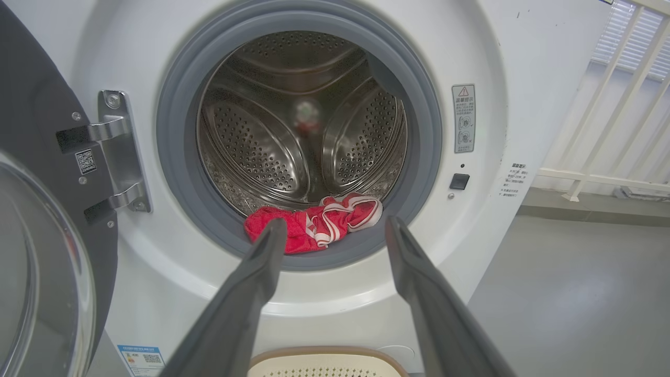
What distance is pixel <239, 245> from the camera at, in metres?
0.356 m
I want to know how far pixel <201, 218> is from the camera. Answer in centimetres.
32.8 cm
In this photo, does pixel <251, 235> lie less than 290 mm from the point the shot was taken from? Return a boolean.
false
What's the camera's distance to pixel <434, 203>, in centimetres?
36.0 cm
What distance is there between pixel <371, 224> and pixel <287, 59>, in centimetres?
43.4 cm
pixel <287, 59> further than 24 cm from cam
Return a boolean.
true
